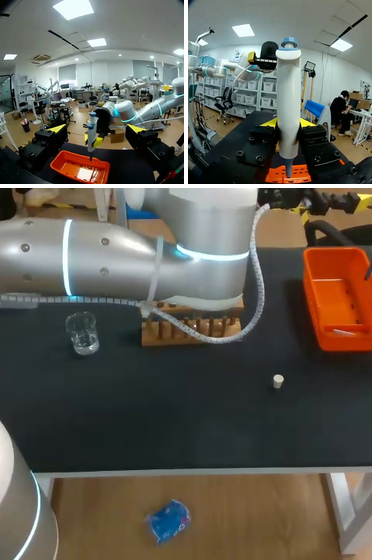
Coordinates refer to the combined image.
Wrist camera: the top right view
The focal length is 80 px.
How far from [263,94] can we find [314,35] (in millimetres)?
2322

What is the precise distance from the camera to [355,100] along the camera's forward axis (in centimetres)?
148.6

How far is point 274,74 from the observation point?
240.9cm

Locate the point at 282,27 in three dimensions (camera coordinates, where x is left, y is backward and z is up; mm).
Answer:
(-1, -1674, 1661)

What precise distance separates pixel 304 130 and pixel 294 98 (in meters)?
0.03

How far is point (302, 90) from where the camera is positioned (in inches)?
85.40

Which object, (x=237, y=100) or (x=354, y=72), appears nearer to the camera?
(x=237, y=100)

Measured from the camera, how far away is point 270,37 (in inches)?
86.02

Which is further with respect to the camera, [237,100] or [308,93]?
[308,93]

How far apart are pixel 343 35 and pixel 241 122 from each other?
269.5 centimetres

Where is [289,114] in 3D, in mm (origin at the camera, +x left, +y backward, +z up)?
(-8, -74, -21)

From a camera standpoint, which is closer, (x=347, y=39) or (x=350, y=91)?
(x=347, y=39)

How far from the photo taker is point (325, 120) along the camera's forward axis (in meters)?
0.34

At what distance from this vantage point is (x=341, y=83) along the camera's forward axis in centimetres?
267.8

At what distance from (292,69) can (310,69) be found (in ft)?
7.16

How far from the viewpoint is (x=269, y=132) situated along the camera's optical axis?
0.217 feet

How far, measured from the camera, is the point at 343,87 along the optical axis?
268.0 centimetres
